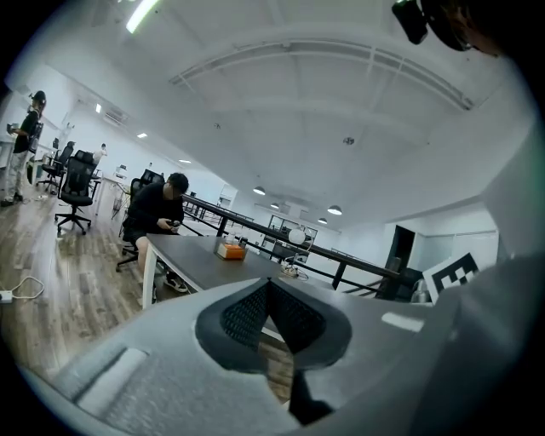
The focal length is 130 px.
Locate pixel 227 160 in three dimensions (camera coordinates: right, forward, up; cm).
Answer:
(-144.0, 411.7, 191.1)

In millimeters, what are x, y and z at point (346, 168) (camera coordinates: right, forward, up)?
(2250, 3348, 1412)

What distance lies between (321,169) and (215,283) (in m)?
4.301

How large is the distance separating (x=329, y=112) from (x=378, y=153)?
1.549m

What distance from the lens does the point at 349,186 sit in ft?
12.897

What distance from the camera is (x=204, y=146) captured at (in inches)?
129.73

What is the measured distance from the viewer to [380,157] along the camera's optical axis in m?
2.436

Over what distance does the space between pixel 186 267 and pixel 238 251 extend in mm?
399

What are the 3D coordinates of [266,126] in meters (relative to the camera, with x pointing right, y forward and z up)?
(-0.074, 3.049, 2.405)

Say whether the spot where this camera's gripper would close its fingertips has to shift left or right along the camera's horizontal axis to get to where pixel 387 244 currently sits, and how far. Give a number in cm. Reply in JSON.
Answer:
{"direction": "right", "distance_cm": 327.8}

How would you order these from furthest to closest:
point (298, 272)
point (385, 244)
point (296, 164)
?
point (296, 164)
point (385, 244)
point (298, 272)

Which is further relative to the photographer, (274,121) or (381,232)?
(381,232)

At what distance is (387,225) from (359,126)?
2.849 m

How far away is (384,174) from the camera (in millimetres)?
2814

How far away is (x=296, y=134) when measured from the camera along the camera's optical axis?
298.4cm

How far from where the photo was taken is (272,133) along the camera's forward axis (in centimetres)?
324.5

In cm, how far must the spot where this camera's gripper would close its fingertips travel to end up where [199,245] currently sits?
88.1

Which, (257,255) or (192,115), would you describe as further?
(192,115)

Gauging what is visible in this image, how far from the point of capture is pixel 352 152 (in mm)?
2788

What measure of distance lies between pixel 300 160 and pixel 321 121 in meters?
1.582

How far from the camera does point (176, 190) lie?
1060 millimetres

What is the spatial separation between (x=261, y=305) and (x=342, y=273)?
132.6 centimetres

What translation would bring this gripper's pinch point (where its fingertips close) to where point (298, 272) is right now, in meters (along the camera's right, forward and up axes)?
(0.238, 0.930, -0.429)

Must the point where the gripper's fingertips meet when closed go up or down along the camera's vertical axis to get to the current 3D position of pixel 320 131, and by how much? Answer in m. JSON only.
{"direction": "up", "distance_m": 2.068}

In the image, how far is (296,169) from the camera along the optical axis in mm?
4375

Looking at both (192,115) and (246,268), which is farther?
(192,115)

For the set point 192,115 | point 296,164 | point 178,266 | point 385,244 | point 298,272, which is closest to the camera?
point 178,266
